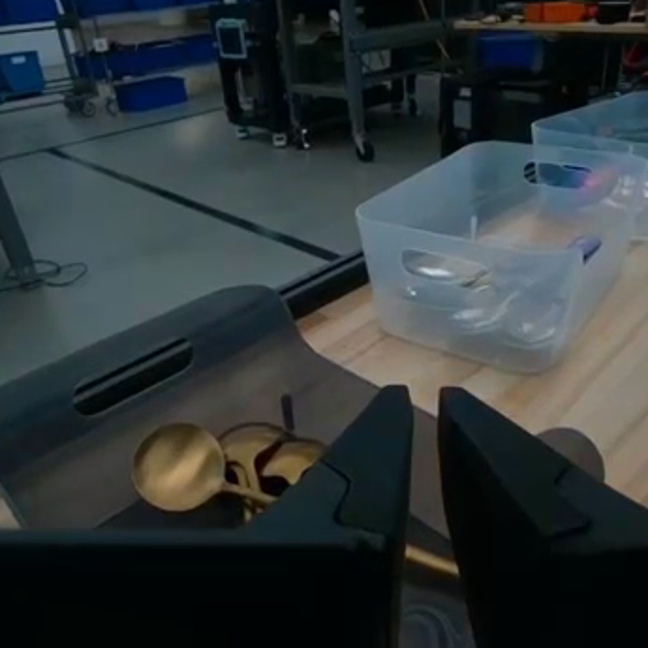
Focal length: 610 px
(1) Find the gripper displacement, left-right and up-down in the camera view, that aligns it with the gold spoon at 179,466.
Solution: left 95 millimetres, down 94 millimetres
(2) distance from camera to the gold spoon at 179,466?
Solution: 259 millimetres
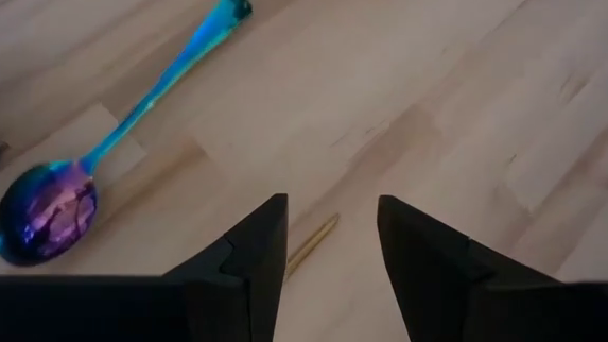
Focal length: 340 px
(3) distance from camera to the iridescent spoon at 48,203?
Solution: 179 millimetres
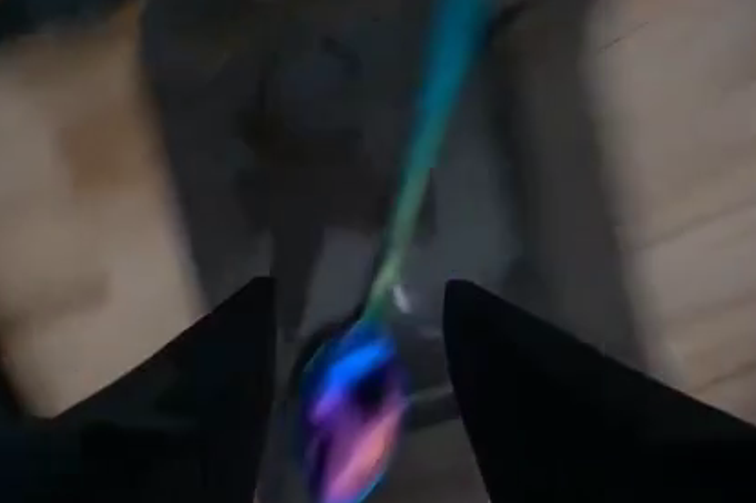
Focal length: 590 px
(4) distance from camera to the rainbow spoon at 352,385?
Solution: 239 millimetres
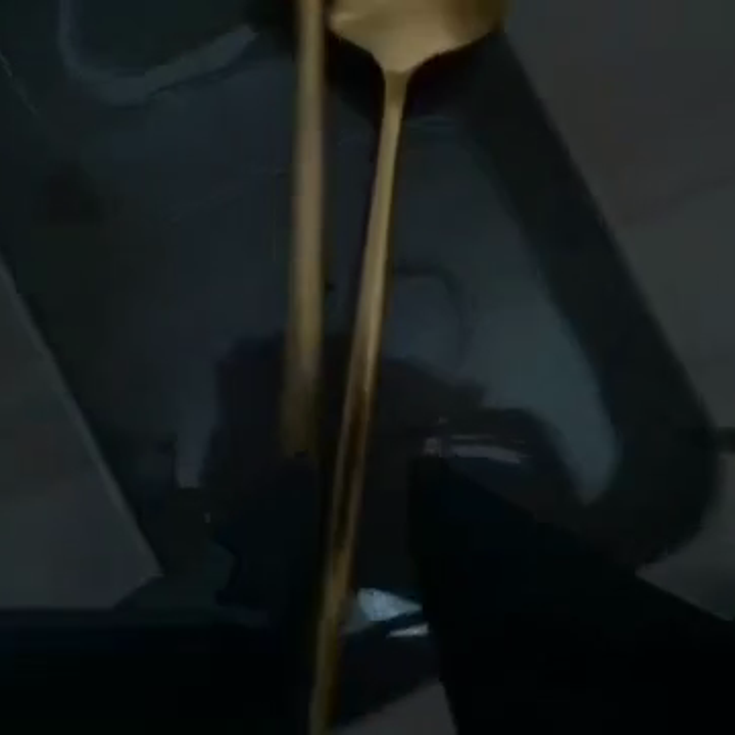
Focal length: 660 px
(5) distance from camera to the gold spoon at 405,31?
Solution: 133 millimetres
